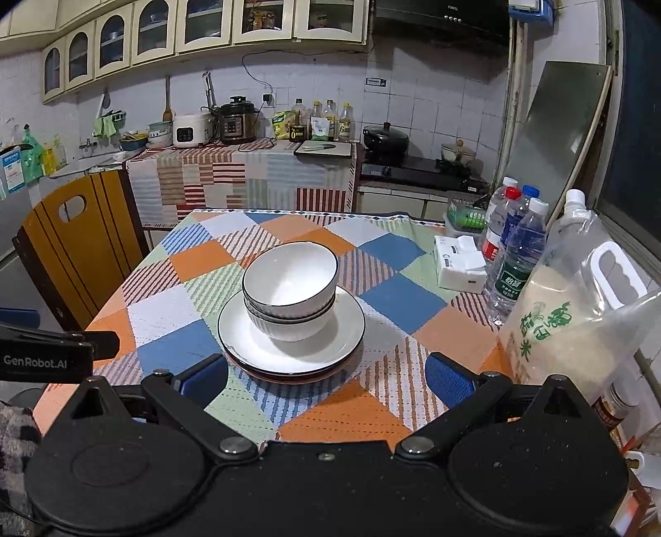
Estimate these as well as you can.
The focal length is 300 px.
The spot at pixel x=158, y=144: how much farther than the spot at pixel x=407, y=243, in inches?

36 in.

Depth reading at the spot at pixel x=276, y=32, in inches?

46 in.

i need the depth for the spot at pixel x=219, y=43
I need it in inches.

47 in.

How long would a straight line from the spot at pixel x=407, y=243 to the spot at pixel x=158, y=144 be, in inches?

70 in.

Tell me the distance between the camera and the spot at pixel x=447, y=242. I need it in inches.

25 in.

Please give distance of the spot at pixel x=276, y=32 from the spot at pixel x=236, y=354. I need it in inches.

63 in.

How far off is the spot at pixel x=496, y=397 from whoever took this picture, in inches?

3 in.

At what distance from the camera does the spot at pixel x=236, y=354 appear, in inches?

15 in.

